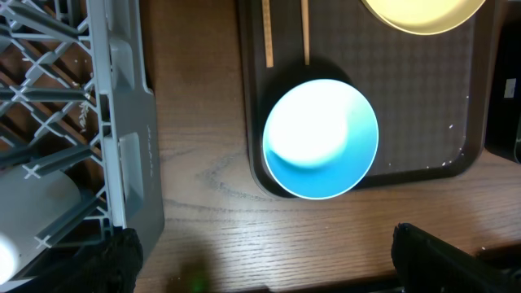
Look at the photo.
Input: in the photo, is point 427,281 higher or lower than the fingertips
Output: lower
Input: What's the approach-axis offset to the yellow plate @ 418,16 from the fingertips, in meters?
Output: 0.27 m
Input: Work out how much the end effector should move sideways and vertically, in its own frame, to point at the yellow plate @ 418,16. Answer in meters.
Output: right by 0.18 m and up by 0.07 m
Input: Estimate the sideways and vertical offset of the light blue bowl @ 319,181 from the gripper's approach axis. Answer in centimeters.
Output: right by 6 cm and down by 9 cm
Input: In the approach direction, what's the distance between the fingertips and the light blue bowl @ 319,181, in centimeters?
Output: 17 cm
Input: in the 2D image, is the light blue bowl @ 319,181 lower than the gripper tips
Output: no
